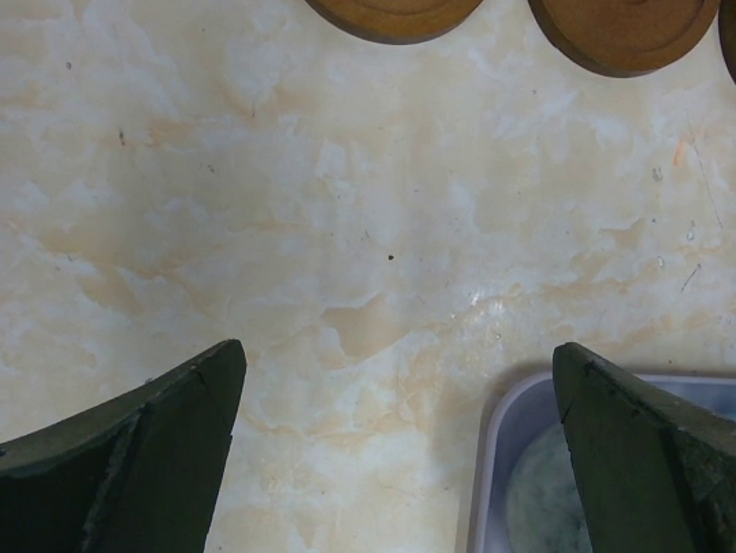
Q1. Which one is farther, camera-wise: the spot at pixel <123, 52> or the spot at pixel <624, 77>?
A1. Between the spot at pixel <123, 52> and the spot at pixel <624, 77>, the object deeper in the scene is the spot at pixel <624, 77>.

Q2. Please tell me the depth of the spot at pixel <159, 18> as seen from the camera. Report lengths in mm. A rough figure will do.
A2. The range from the camera to the spot at pixel <159, 18> is 233 mm.

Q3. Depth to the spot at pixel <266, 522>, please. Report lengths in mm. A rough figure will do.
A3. From the viewpoint of this photo, the spot at pixel <266, 522> is 252 mm away.

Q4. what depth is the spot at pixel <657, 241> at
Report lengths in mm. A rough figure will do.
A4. The spot at pixel <657, 241> appears at a camera distance of 281 mm.

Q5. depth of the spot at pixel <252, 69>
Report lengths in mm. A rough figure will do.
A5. The range from the camera to the spot at pixel <252, 69> is 240 mm.

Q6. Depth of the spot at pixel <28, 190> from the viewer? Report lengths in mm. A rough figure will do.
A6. The estimated depth of the spot at pixel <28, 190> from the camera is 227 mm.

